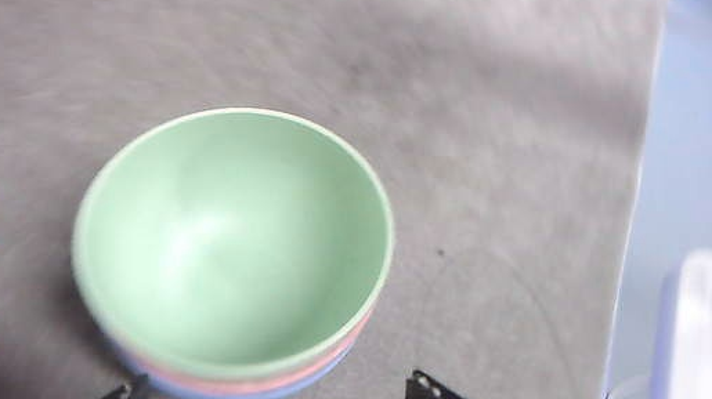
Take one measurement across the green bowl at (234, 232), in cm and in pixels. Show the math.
True size ≈ 15.5 cm
Edges: (72, 244), (391, 244)
Size in the image = 391 - 72 = 319 px
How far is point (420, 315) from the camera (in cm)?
42.2
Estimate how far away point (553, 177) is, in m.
0.50
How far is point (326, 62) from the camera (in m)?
0.54
